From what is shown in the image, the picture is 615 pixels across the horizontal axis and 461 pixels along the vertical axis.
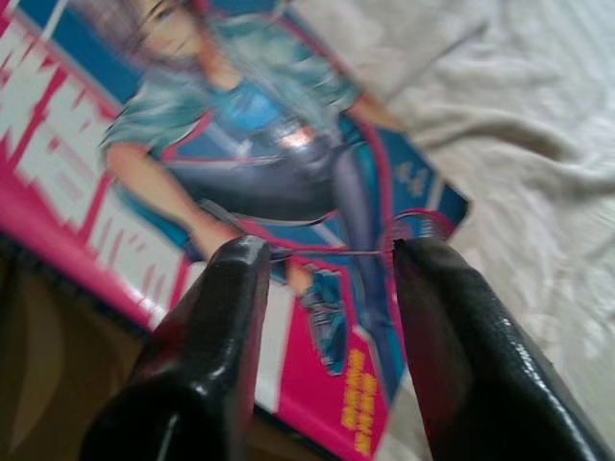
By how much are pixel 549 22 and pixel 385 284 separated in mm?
357

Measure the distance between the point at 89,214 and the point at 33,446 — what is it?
7.4 centimetres

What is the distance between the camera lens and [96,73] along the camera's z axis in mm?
125

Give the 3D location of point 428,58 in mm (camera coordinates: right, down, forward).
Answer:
(77, -106, 241)

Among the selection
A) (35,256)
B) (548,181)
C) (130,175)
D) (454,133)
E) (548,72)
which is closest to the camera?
(35,256)

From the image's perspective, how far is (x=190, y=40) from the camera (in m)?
0.150

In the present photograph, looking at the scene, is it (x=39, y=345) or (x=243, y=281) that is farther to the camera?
(x=39, y=345)

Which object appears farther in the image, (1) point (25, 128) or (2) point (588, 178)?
(2) point (588, 178)

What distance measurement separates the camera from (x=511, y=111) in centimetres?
28.0

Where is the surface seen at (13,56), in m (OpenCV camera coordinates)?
(-0.084, -0.049, 0.110)

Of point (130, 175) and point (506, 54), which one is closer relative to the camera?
point (130, 175)

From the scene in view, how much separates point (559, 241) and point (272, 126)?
232mm

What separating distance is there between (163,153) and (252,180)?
3.3 centimetres

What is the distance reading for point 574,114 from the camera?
33.4cm

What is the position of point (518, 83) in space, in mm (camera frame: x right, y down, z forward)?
(165, -112, 296)

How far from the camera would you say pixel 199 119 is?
14.3 cm

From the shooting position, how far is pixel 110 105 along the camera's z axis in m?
0.126

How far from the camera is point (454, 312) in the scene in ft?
0.216

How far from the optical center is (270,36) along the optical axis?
0.173 meters

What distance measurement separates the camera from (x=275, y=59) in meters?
0.171

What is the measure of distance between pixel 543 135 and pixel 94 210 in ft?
1.031

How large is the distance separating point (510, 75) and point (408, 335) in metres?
0.279

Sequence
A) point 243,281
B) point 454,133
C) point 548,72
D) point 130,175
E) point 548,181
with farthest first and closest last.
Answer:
point 548,72
point 548,181
point 454,133
point 130,175
point 243,281
